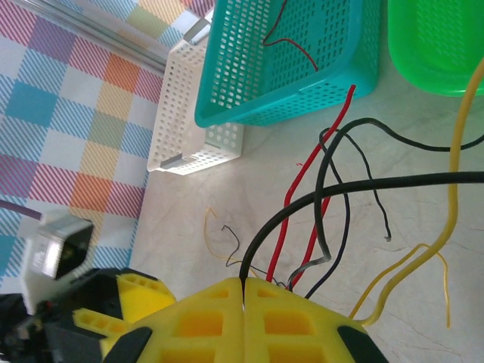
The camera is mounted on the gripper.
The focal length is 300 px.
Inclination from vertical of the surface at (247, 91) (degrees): 16
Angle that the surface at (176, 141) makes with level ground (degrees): 89
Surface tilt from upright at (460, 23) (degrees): 19
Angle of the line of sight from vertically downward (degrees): 52
